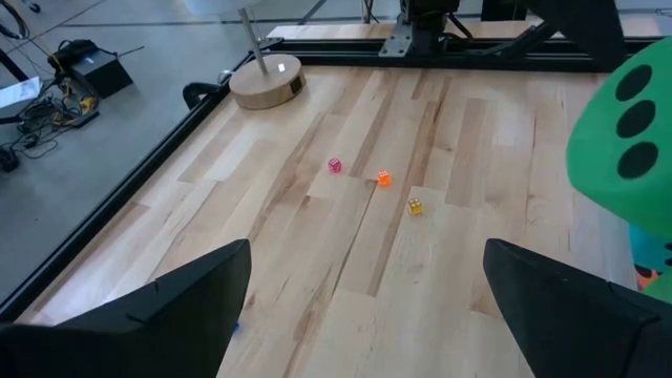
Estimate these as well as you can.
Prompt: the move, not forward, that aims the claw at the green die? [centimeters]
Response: You'd go 11.9 cm to the right and 2.1 cm up.

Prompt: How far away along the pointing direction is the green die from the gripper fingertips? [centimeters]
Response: 5.7 cm from the fingertips.

